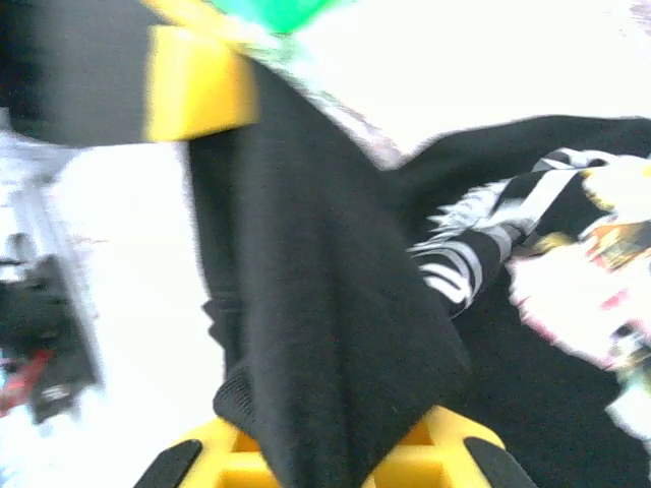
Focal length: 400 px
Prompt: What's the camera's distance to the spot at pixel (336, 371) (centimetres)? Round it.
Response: Roughly 7 centimetres.

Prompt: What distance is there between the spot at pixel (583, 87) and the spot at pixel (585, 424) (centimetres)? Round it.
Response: Somewhere around 24 centimetres.

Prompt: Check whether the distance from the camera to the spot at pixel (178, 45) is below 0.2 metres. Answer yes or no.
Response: yes

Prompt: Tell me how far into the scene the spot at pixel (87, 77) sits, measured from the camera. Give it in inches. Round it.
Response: The depth is 5 inches.

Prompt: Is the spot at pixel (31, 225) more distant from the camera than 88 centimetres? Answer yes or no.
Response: no

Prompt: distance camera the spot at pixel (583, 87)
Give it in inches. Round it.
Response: About 12 inches from the camera.

